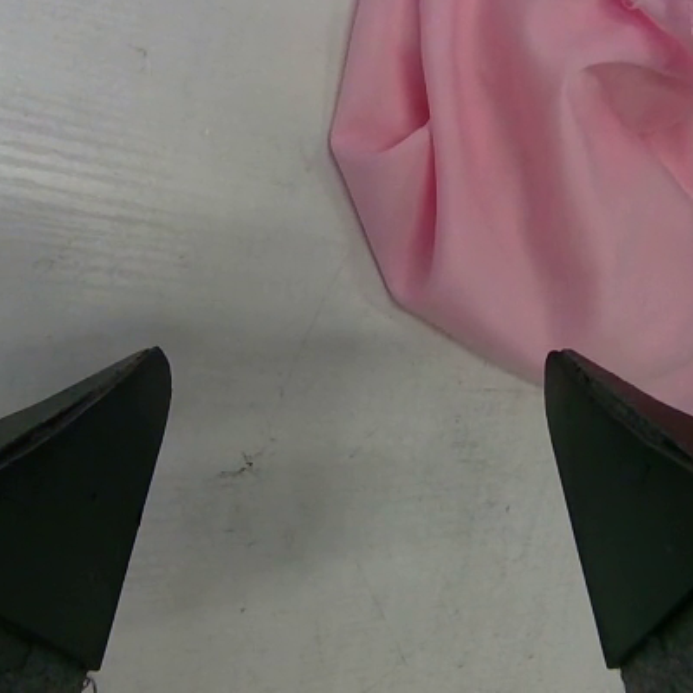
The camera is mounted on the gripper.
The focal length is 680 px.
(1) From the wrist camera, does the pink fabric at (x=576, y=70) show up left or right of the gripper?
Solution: right
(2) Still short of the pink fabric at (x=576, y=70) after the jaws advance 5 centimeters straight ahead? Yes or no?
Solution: yes
